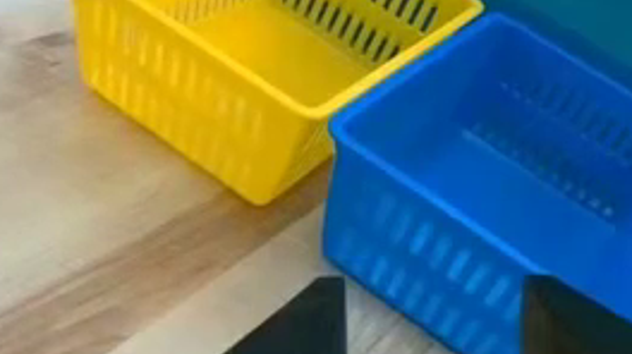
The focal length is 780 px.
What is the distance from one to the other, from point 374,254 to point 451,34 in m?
0.113

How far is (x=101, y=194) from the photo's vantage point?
0.868 feet

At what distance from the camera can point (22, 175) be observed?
26.0 cm

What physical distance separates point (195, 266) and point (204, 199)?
3.2cm

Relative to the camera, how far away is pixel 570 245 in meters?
0.324

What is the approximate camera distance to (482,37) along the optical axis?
327 millimetres

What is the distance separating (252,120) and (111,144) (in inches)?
2.47

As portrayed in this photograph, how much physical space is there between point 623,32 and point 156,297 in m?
0.375

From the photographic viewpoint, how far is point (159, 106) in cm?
27.8

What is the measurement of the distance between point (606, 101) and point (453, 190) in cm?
7.8

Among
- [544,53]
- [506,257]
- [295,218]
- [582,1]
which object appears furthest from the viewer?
[582,1]

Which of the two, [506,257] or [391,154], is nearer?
[506,257]

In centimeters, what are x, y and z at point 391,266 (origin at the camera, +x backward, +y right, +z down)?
(-24.9, 2.5, 2.9)

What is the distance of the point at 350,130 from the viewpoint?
24.0cm

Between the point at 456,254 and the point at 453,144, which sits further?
the point at 453,144

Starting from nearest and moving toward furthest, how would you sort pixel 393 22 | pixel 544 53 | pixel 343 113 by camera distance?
pixel 343 113 < pixel 544 53 < pixel 393 22

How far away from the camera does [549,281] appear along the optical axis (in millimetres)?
103

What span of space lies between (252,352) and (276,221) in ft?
0.657

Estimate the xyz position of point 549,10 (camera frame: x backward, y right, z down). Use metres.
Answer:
(-0.510, 0.157, -0.112)

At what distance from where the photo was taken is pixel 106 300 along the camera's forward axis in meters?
0.233

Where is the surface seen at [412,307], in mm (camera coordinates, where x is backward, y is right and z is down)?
(-255, 32, 43)

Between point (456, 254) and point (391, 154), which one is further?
point (391, 154)

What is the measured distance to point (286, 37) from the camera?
37.4 cm
